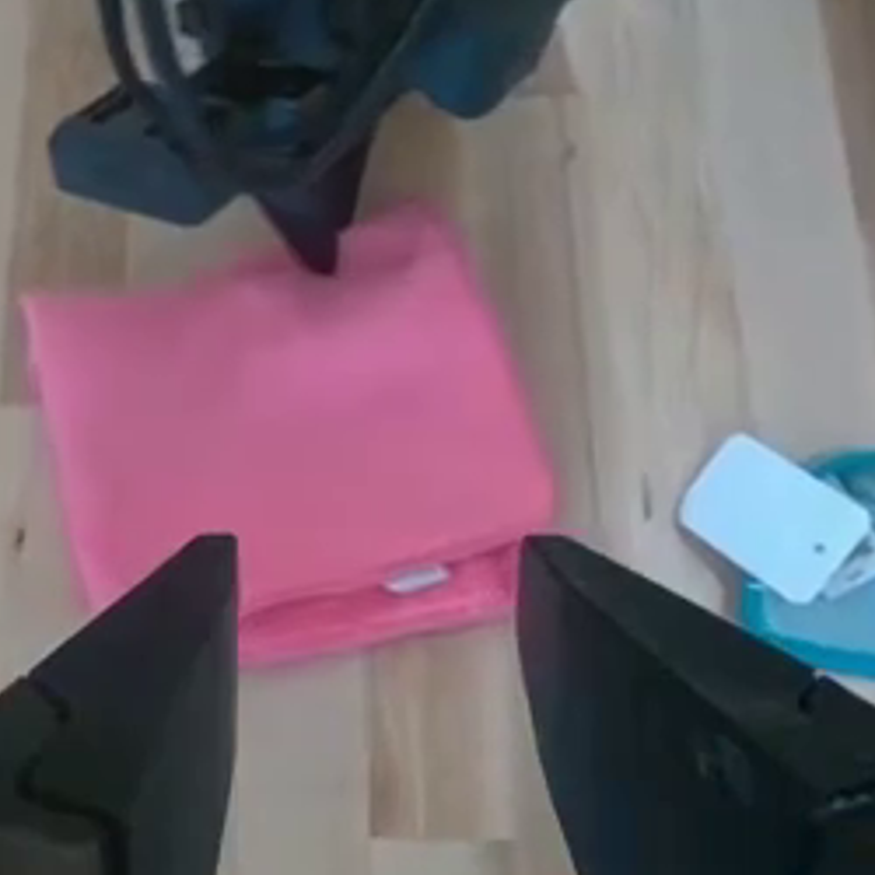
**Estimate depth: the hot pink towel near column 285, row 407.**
0.398 m

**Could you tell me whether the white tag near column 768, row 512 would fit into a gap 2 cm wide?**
nope

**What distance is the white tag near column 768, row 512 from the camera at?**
0.354 m

